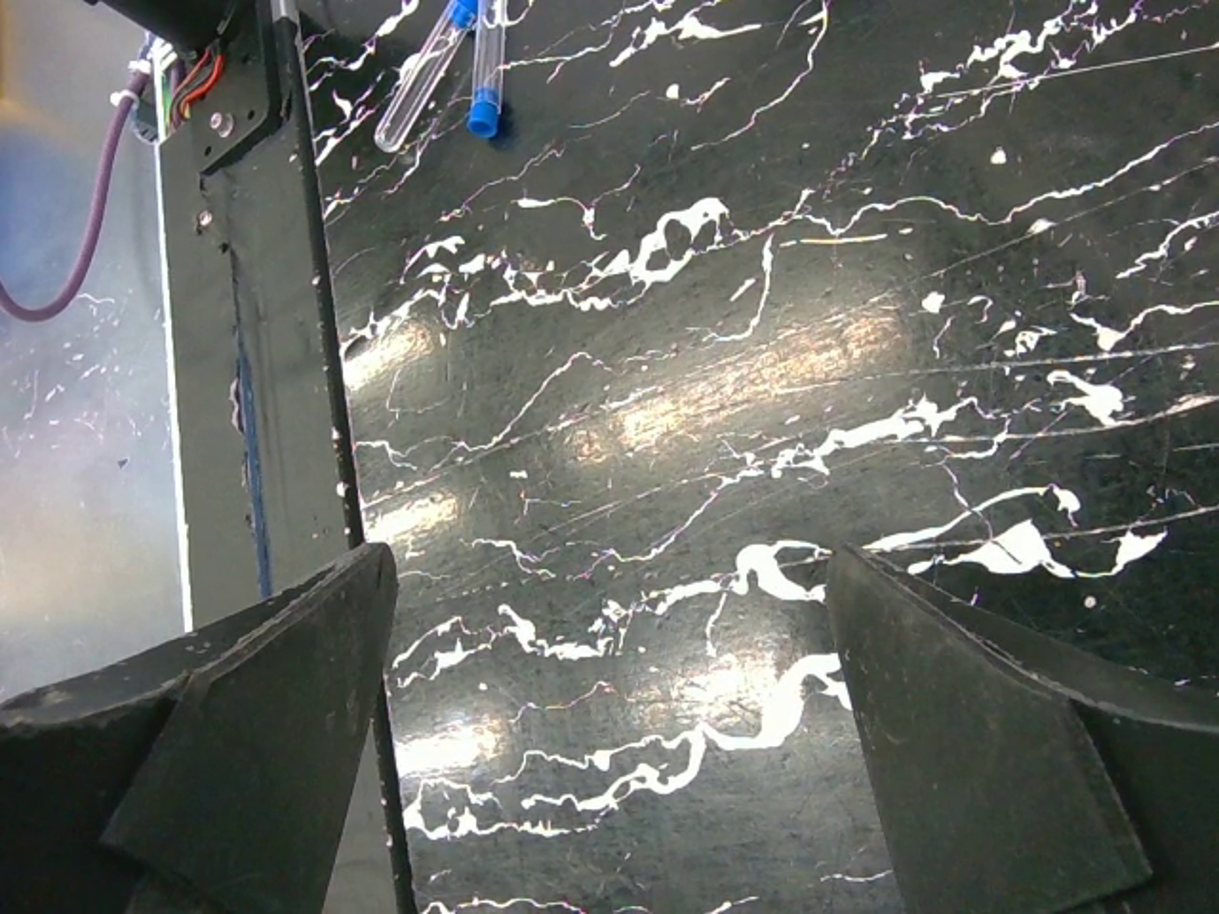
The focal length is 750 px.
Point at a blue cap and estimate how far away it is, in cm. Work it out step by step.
Location: (484, 113)
Edges: (481, 136), (486, 88)
Size in pixels = sqrt((486 - 481)**2 + (136 - 88)**2) = 48 px
Real size ~ 2.1 cm
Depth = focal length * real size / size in pixels = 750 * 2.1 / 48 = 32.8 cm
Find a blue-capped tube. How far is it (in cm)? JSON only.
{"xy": [425, 67], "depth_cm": 36.3}
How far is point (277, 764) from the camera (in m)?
0.098
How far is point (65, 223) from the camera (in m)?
0.526
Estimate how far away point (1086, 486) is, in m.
0.208
